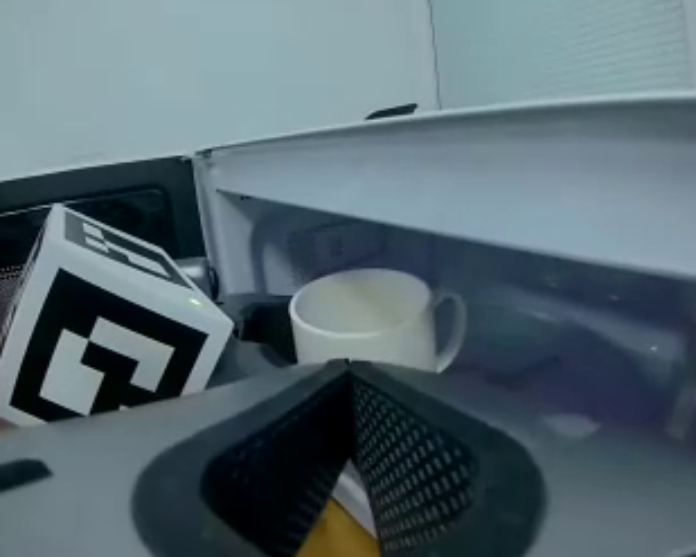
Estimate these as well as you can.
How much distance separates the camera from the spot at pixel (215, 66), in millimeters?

Around 1366 millimetres.

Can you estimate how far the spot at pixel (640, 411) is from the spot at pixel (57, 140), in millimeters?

Roughly 2153 millimetres.

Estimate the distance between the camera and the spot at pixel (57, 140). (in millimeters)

1309 millimetres.

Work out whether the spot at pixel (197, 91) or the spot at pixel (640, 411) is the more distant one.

The more distant is the spot at pixel (197, 91).

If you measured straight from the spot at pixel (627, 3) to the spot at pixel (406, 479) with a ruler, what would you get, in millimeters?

I get 988 millimetres.

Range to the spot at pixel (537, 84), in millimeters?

Somewhere near 850 millimetres.

